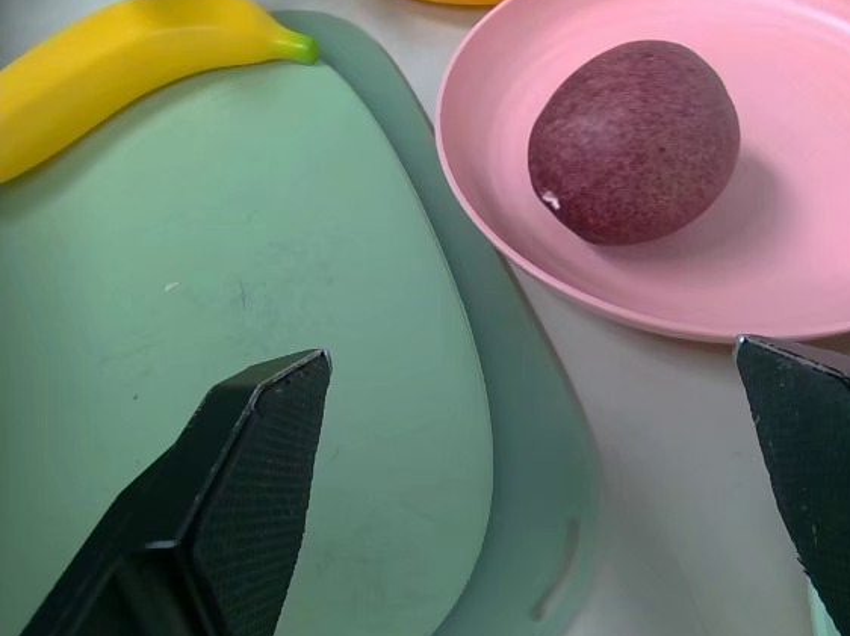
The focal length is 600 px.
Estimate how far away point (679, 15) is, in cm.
25.6
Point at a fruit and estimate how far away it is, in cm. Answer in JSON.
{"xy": [632, 148], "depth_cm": 16.9}
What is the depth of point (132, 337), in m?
0.207
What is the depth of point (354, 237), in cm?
21.9
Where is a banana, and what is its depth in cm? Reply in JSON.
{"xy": [159, 37], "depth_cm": 25.2}
